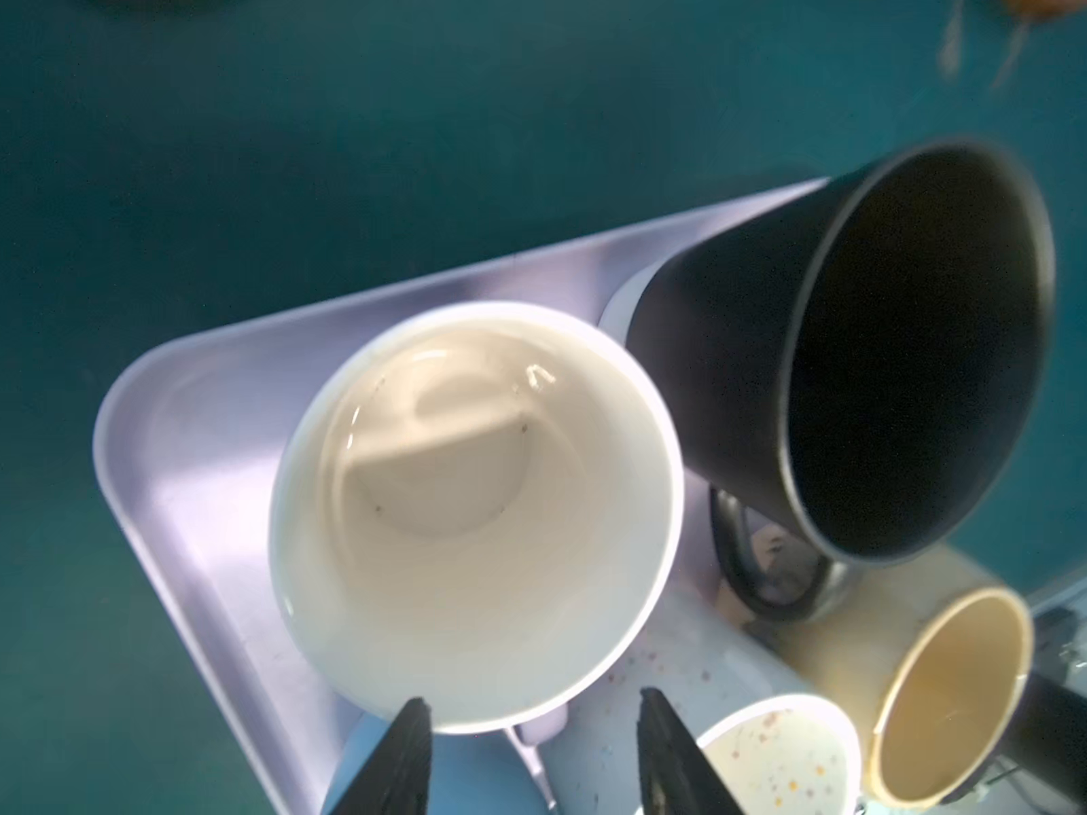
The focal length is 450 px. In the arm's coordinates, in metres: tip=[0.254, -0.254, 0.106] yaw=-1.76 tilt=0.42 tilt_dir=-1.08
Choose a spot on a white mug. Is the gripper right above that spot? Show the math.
White mug: at (477, 496)
Spot straight below the gripper: (450, 537)
Error right in the picture: about 0.009 m
Error up in the picture: about 0.019 m
Picture right, in the arm's axes = (cos(yaw), sin(yaw)) = (cos(-1.76), sin(-1.76)) = (-0.188, -0.982)
Picture up, in the arm's axes = (-sin(yaw), cos(yaw)) = (0.982, -0.188)
Move = error right * picture right + error up * picture up = 0.009 * (-0.188, -0.982) + 0.019 * (0.982, -0.188) = (0.017, -0.012) m
Goal = tip + move = (0.254, -0.254) + (0.017, -0.012) = (0.271, -0.266) m
Length of the move = sqrt(0.017^2 + (-0.012)^2) = 0.021 m
Lined up (within 0.02 m)? 0.021 >= 0.02, so no
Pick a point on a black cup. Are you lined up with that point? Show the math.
Black cup: at (840, 337)
Spot straight below the gripper: (450, 537)
Error right in the picture: about 0.123 m
Error up in the picture: about 0.072 m
Picture right, in the arm's axes = (cos(yaw), sin(yaw)) = (cos(-1.76), sin(-1.76)) = (-0.188, -0.982)
Picture up, in the arm's axes = (-sin(yaw), cos(yaw)) = (0.982, -0.188)
Move = error right * picture right + error up * picture up = 0.123 * (-0.188, -0.982) + 0.072 * (0.982, -0.188) = (0.048, -0.134) m
Goal = tip + move = (0.254, -0.254) + (0.048, -0.134) = (0.302, -0.388) m
Length of the move = sqrt(0.048^2 + (-0.134)^2) = 0.142 m
Lined up (within 0.02 m)? 0.142 >= 0.02, so no
